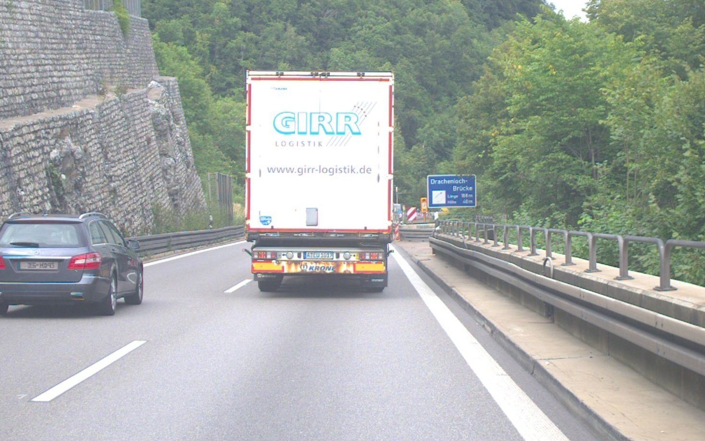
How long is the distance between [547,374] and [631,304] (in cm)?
197

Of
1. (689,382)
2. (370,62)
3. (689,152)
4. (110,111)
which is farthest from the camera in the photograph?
(110,111)

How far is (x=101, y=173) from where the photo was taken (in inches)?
1858

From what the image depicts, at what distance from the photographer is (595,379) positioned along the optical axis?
1345cm

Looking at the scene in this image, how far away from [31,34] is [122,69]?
16.6 meters

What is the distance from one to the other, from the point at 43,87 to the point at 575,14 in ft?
54.3

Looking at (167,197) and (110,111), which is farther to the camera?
(167,197)

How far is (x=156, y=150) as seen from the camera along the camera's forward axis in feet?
209

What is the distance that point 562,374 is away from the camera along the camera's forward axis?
46.3 feet

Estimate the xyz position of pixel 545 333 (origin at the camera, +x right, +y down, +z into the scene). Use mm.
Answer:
(2138, 1249, 18237)

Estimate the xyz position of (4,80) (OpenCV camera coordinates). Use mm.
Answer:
(-8501, -3394, 39880)

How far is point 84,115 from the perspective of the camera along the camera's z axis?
46.6 meters

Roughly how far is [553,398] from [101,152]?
3563 centimetres

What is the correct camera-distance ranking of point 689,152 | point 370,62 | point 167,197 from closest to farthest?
point 370,62
point 689,152
point 167,197

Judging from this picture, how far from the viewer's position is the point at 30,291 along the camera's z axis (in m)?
21.5

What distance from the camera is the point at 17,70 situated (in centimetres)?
4221

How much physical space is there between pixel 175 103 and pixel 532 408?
62.0 meters

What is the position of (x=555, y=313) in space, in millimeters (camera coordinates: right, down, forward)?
(2612, 1186, 21158)

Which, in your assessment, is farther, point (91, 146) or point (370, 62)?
point (91, 146)

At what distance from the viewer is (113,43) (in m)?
60.4

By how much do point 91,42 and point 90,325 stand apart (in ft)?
116

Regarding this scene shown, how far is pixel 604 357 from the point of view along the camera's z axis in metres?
15.3

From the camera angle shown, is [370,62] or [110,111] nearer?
[370,62]
